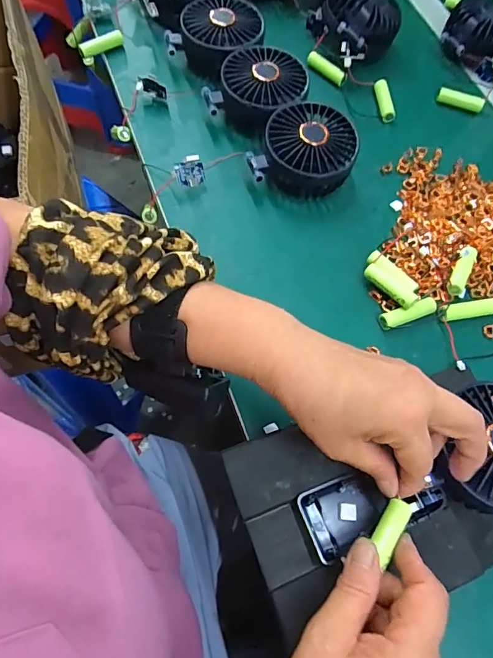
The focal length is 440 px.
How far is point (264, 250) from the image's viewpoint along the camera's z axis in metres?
0.407

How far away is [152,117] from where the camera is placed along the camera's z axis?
462 mm

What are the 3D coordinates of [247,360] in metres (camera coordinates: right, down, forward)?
(0.001, 0.019, 0.253)

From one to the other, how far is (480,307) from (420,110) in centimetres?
24.7

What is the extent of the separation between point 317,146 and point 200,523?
423mm

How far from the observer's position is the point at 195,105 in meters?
0.451

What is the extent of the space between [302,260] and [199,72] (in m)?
0.246

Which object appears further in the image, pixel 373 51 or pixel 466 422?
pixel 373 51

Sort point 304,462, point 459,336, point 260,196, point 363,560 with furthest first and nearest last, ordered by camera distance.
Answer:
1. point 260,196
2. point 459,336
3. point 304,462
4. point 363,560

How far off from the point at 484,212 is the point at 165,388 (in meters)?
0.346

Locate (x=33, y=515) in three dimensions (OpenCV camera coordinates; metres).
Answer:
(-0.091, 0.080, 0.188)

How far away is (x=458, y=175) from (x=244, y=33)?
266 mm

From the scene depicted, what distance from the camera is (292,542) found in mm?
289

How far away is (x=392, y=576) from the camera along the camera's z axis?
9.84 inches

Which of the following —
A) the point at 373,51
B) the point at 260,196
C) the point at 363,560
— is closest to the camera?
the point at 363,560

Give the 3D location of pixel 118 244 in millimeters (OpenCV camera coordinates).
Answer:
(-76, -50, 261)

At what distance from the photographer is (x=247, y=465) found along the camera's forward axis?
11.68 inches

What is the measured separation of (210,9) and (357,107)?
0.604 ft

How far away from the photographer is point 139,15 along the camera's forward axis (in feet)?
1.655

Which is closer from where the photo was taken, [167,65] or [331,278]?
[331,278]

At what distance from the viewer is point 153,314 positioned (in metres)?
0.257

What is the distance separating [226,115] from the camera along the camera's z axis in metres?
0.446

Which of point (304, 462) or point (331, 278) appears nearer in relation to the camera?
point (304, 462)
